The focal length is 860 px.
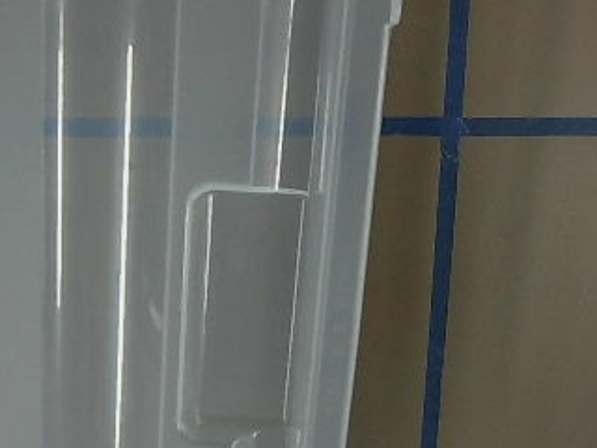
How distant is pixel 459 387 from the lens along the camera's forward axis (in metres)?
0.501

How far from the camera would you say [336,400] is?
0.939 feet

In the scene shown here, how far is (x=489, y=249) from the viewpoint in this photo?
475 millimetres

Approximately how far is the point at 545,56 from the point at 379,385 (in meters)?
0.204

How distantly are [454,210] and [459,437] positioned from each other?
0.142 meters

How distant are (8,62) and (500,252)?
273 millimetres

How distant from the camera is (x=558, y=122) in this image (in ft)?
1.494

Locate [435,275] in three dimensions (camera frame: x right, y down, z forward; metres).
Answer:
(0.076, 0.028, 0.477)

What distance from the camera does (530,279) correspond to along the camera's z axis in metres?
0.483

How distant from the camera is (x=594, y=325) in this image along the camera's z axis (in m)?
0.496

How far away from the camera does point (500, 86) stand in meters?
0.446

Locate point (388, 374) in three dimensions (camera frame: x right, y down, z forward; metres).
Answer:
(0.052, 0.086, 0.495)

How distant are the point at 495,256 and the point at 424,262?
4.0cm

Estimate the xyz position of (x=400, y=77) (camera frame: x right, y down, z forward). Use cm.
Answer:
(5.2, -7.5, 44.1)

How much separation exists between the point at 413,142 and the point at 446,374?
139mm

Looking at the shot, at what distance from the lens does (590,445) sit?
52.2cm

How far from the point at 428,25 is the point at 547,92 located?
75 millimetres

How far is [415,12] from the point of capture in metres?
0.430
